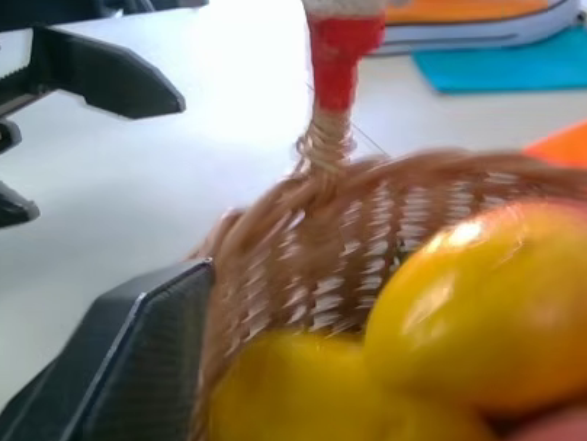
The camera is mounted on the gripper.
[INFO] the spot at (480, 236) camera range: 150 mm
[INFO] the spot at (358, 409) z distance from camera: 154 mm
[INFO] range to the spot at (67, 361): 66 mm
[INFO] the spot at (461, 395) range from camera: 142 mm
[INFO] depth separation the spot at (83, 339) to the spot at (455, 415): 75 mm
